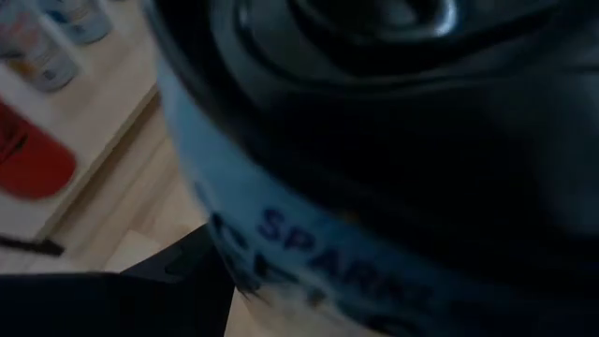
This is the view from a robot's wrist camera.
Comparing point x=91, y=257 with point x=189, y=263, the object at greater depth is point x=91, y=257.
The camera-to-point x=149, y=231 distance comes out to 338mm.
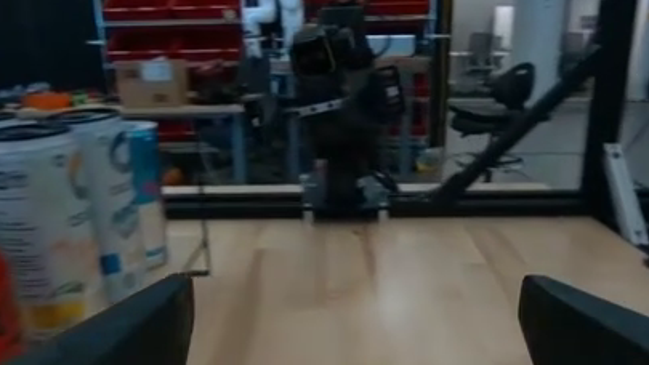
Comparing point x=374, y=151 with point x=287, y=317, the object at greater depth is point x=374, y=151.
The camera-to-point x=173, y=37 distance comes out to 4181mm.
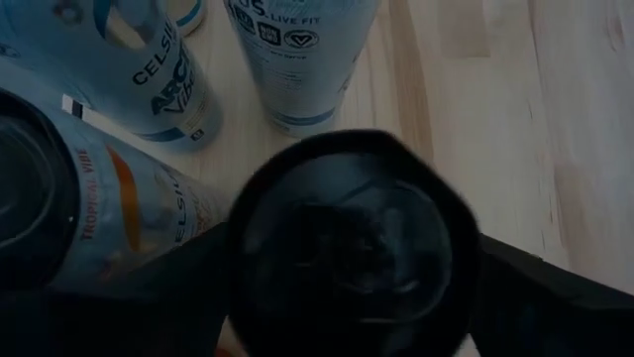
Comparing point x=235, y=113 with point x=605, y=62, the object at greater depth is point x=605, y=62.
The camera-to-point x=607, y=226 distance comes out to 281mm.
